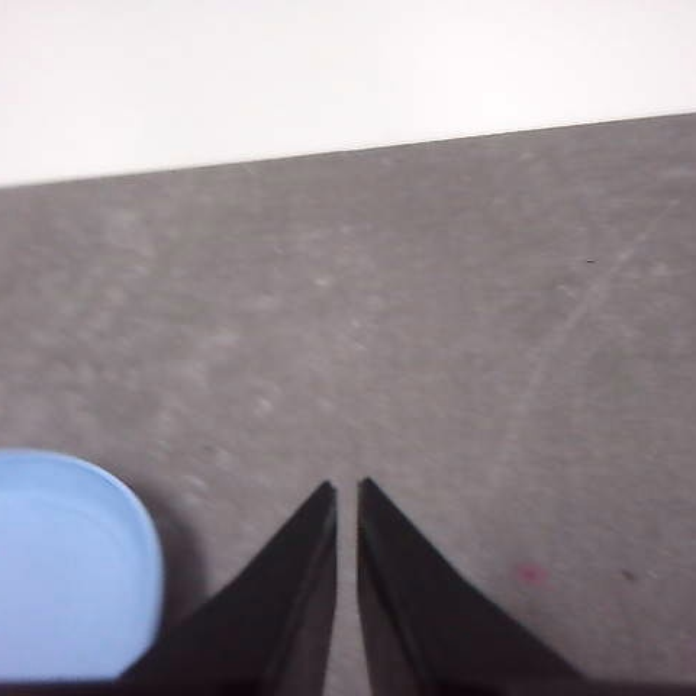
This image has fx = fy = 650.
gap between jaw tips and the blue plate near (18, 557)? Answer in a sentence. Measured from the fingertips, the blue plate near (18, 557) is 24.2 centimeters away.
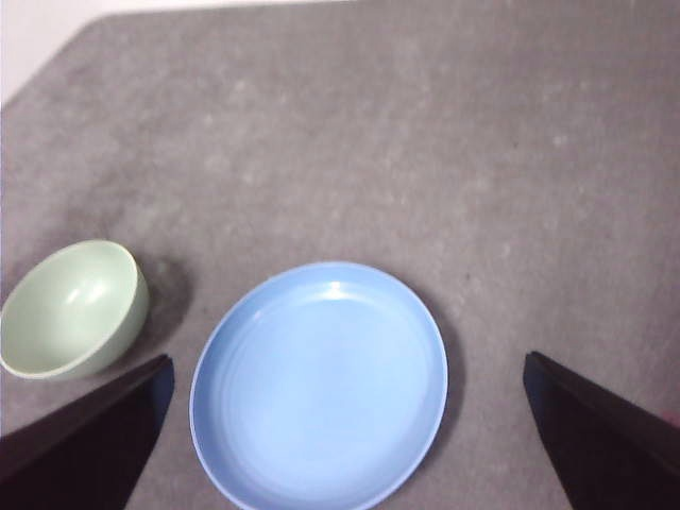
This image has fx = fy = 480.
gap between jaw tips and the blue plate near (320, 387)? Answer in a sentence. Measured from the fingertips, the blue plate near (320, 387) is 27.1 centimeters away.
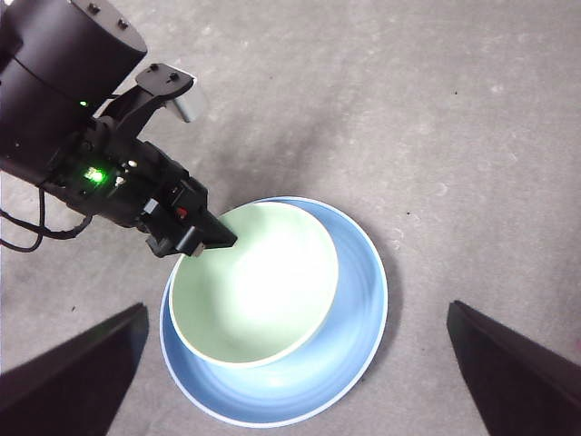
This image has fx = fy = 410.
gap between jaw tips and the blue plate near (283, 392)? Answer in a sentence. Measured from the fingertips, the blue plate near (283, 392) is 23.4 centimeters away.
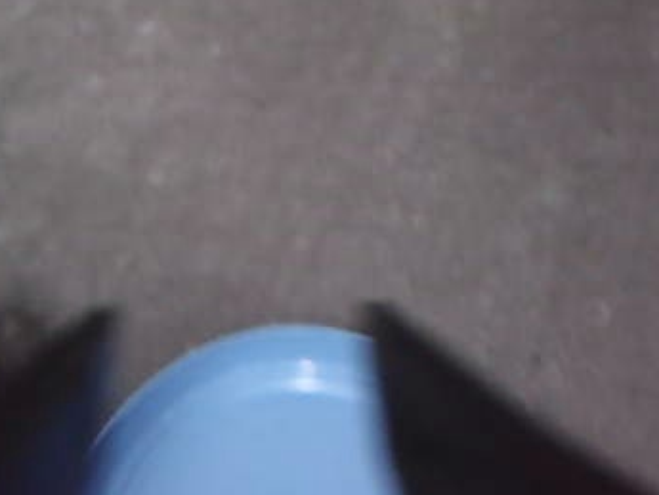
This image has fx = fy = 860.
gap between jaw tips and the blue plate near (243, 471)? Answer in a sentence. Measured from the fingertips, the blue plate near (243, 471) is 32.7 centimeters away.
